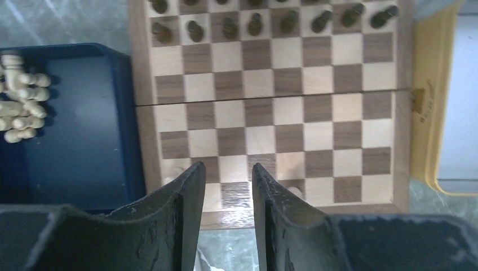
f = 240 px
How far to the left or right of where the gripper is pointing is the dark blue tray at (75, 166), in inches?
Left: 7.6 in
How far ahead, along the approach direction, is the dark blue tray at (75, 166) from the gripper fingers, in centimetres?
Approximately 7.5 cm
